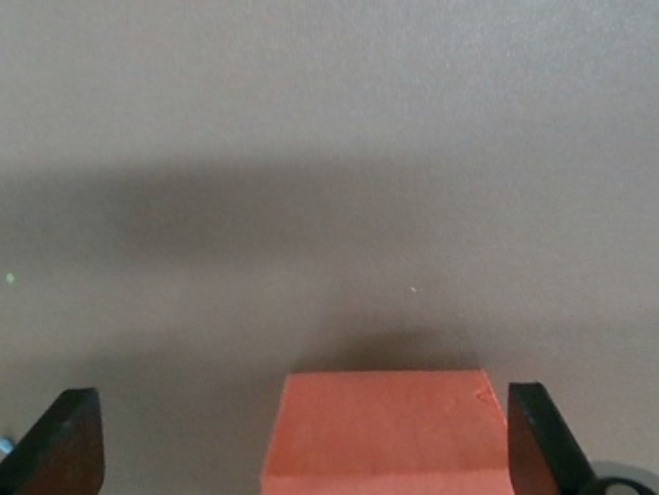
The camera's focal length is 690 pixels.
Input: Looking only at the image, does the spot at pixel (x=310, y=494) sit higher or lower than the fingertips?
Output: The spot at pixel (x=310, y=494) is lower in the image.
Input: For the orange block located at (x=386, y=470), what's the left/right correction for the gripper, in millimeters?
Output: Maybe 19 millimeters to the right.
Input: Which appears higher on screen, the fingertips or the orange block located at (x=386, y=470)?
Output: The fingertips are higher in the frame.
